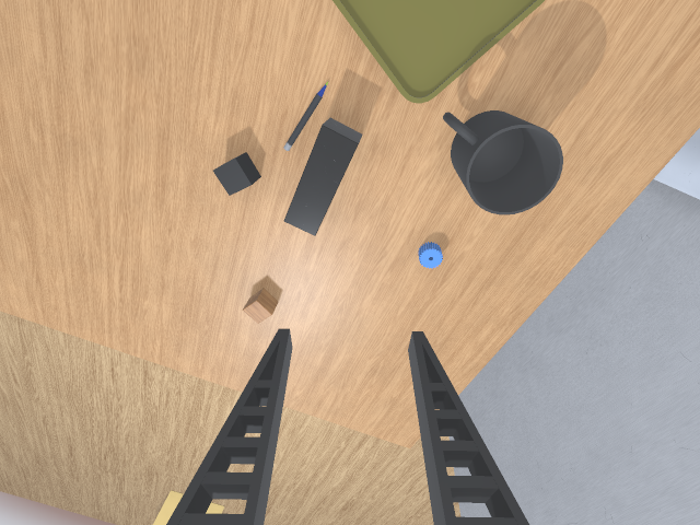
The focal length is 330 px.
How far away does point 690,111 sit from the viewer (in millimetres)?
381

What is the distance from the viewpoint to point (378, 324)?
1.953 ft

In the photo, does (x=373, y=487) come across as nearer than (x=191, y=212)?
No

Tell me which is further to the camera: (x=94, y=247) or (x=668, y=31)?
(x=94, y=247)

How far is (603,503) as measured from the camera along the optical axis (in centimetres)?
45.1

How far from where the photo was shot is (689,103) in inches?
14.87

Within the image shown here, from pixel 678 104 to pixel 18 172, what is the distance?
0.905m

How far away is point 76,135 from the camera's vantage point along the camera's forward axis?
478mm

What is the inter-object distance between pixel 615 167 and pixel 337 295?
0.427m

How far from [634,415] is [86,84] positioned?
86.0 cm

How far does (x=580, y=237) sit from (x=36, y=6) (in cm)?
75.9

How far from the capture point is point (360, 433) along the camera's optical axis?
2.120 meters

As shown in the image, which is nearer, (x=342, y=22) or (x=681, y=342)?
(x=342, y=22)

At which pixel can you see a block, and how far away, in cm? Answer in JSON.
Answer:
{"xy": [322, 175], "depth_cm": 40.6}

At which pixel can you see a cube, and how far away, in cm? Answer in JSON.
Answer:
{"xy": [237, 174], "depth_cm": 44.1}

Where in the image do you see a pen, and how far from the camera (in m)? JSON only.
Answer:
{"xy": [305, 118], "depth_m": 0.424}

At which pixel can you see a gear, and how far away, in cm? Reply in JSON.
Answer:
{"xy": [430, 255], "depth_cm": 48.8}

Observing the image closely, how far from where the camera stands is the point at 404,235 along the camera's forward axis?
1.644ft

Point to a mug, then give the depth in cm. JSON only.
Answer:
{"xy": [504, 161], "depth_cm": 42.8}

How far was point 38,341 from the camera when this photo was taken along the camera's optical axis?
2009mm

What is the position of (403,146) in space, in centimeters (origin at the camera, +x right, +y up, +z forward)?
(6.9, 15.3, 43.6)

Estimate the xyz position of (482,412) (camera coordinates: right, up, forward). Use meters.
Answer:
(0.305, -0.345, 0.763)
